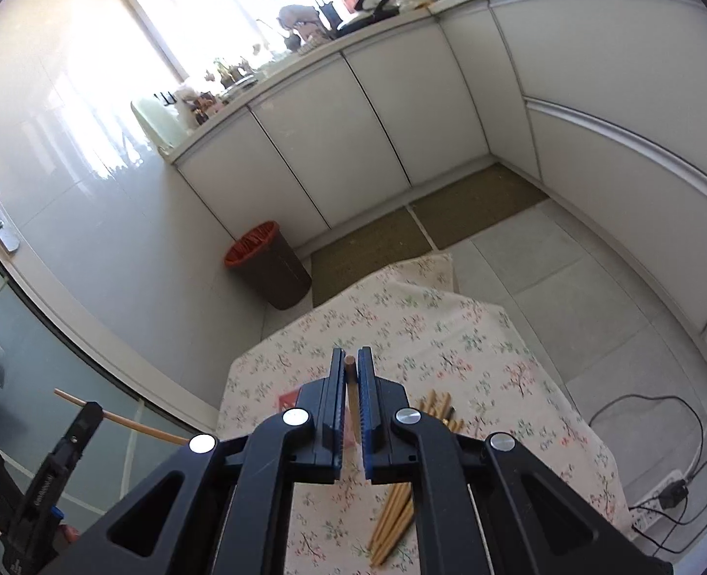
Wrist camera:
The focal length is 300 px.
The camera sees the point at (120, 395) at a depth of 41.8 cm.
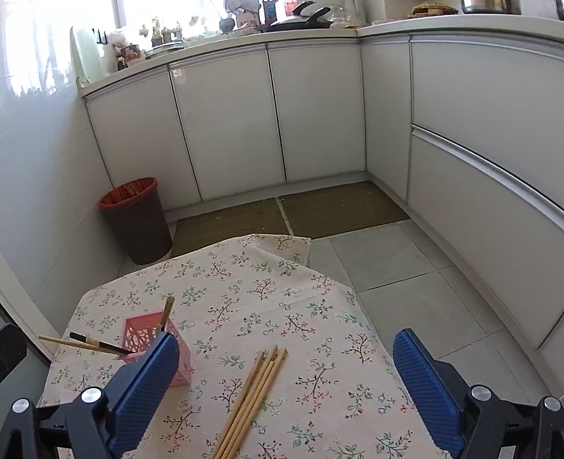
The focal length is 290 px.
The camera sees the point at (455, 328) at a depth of 64.3 cm.
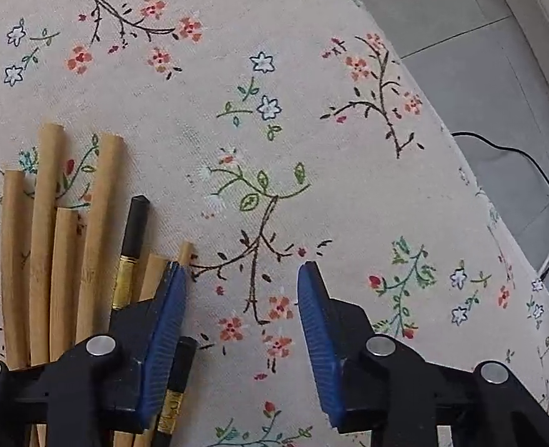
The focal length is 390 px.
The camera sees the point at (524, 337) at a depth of 17.2 cm.
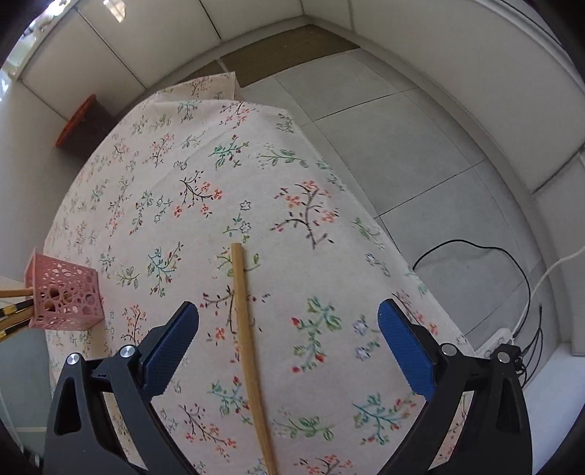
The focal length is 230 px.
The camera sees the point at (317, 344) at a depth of 13.7 cm.
